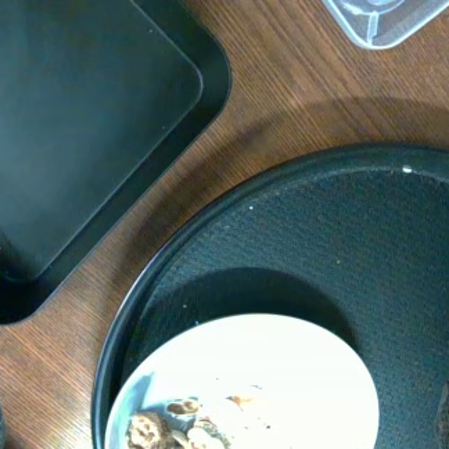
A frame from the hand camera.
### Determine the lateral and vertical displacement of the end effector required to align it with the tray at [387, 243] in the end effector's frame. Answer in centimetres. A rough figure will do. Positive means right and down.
[+11, +6]

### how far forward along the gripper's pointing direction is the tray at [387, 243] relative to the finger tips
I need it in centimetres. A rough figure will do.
20

